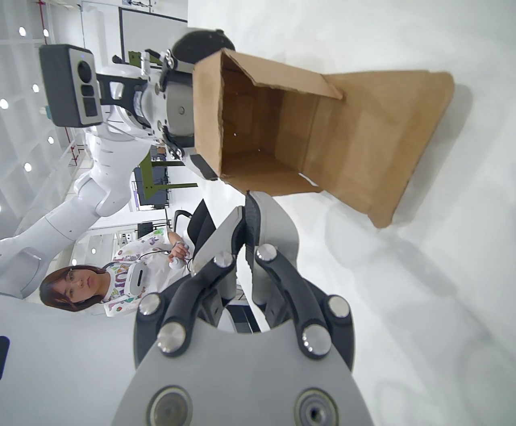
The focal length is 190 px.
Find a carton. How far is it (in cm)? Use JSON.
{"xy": [281, 132], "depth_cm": 18.5}
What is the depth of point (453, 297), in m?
0.088
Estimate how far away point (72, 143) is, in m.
5.561
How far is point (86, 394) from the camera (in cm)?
28.5
